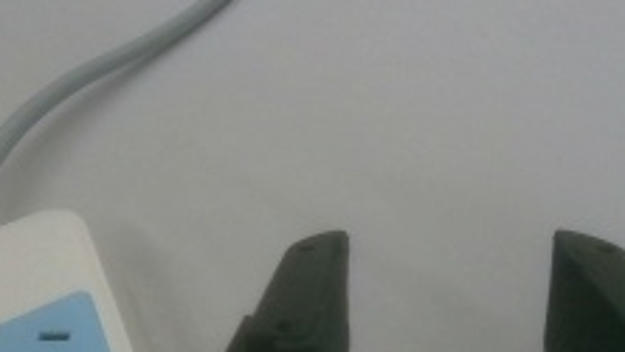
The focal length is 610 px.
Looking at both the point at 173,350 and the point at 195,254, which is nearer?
the point at 173,350

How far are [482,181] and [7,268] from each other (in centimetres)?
14.5

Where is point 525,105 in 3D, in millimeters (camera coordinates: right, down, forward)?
(82, -27, 231)

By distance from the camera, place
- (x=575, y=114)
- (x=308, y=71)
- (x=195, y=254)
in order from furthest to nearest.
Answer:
(x=308, y=71) → (x=575, y=114) → (x=195, y=254)

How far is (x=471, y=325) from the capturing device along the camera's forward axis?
0.173m

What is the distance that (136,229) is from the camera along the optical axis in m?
0.206

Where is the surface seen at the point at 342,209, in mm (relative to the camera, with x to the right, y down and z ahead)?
(10, 11, 205)

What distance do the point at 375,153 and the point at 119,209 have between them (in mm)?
88

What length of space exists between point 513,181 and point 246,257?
0.094 metres

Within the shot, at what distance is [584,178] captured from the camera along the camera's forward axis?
0.206 m

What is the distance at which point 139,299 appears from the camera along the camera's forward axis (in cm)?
18.9

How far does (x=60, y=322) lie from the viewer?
6.10 inches

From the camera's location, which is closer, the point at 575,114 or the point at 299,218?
the point at 299,218

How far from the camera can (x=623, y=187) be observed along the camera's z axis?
20.2 centimetres

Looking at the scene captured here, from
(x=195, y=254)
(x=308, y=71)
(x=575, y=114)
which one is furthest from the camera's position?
(x=308, y=71)

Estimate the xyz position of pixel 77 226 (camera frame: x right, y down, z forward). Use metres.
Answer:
(-0.063, 0.014, 0.175)

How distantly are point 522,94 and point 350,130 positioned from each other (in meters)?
0.070

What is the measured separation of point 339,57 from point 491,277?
0.116 meters

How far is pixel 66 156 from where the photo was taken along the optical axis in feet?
0.754

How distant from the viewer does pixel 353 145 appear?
0.733 ft

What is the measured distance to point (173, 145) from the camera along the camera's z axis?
23.0 cm

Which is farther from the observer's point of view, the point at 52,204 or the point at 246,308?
the point at 52,204

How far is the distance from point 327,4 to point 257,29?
0.112 ft
